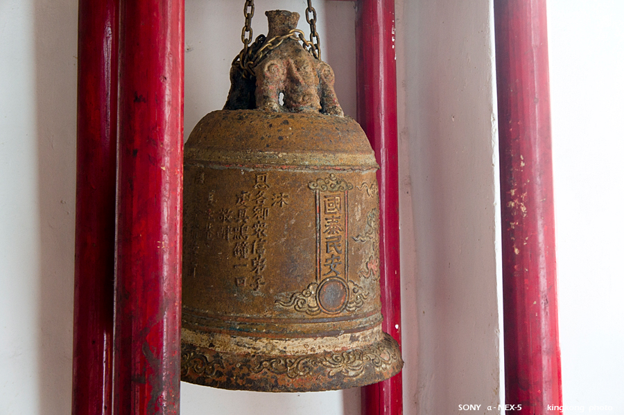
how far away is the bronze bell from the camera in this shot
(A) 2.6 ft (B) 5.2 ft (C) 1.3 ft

(B)

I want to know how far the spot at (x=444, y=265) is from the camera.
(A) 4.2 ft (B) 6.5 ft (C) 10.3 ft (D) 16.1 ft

(B)

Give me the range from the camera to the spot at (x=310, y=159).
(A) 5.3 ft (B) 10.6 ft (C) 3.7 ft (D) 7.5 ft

(A)

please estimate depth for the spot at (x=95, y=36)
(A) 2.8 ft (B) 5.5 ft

(B)

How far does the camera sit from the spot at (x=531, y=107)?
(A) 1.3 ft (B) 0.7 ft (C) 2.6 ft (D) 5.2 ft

(D)

